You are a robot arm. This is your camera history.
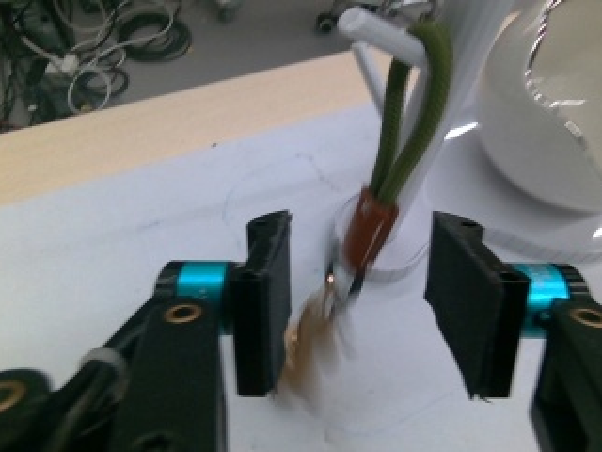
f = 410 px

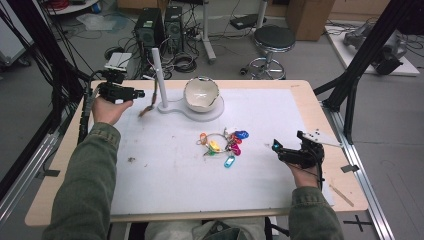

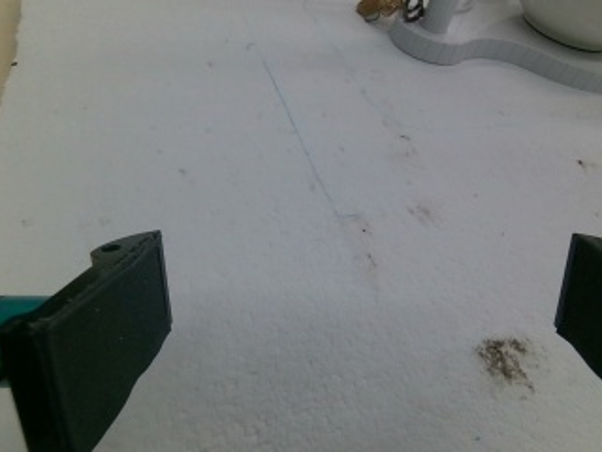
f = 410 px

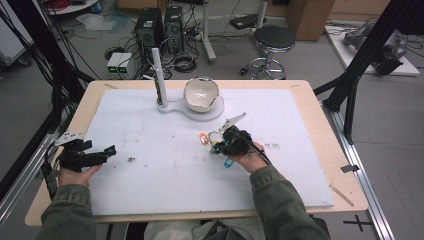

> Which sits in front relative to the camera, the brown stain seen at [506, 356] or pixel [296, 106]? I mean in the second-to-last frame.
the brown stain seen at [506, 356]
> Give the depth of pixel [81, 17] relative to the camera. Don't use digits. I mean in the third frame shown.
twenty-five centimetres
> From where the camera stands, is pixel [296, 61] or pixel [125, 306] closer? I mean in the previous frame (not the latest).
pixel [125, 306]
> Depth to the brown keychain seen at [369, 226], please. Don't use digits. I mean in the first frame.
sixteen centimetres
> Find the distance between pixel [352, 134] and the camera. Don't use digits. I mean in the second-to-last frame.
twenty-three centimetres
